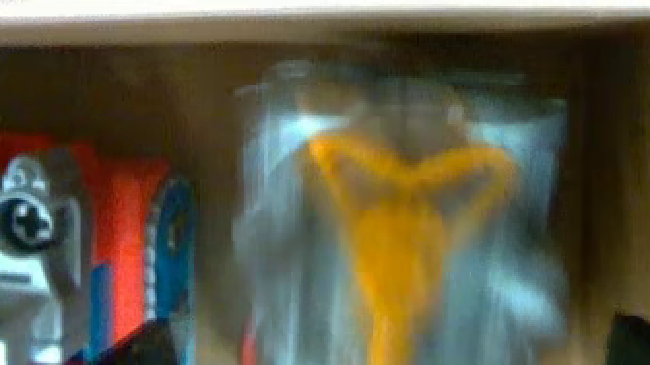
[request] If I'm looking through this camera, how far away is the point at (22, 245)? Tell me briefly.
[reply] Measured from the camera, the point at (22, 245) is 5 in away.
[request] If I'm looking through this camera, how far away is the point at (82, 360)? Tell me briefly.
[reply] Measured from the camera, the point at (82, 360) is 5 in away.
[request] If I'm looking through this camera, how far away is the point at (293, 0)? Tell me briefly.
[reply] Measured from the camera, the point at (293, 0) is 3 in away.
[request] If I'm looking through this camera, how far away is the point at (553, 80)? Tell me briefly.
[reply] Measured from the camera, the point at (553, 80) is 6 in away.
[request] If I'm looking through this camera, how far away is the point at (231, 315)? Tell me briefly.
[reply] Measured from the camera, the point at (231, 315) is 7 in away.
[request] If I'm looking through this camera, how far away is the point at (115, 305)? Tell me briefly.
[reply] Measured from the camera, the point at (115, 305) is 5 in away.
